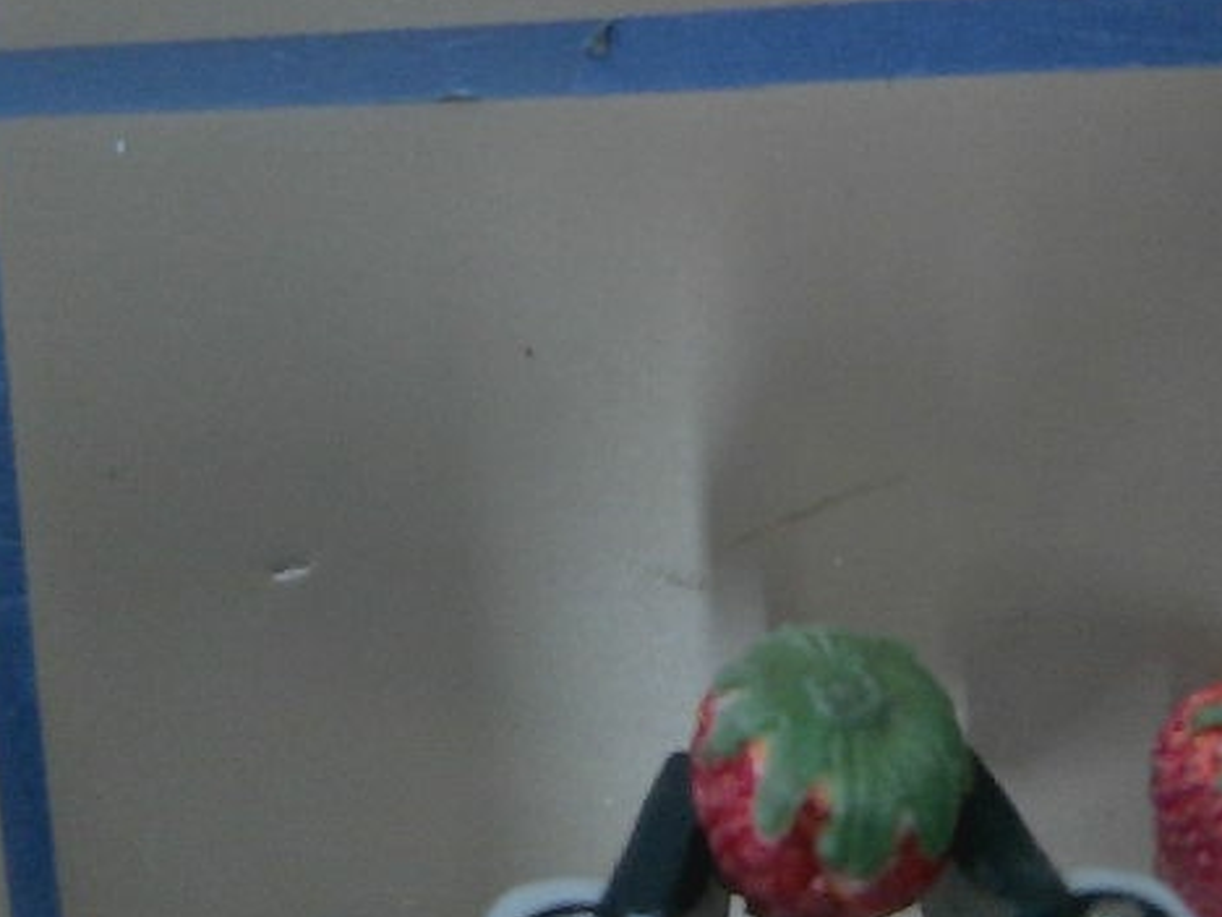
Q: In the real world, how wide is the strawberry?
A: Roughly 31 mm
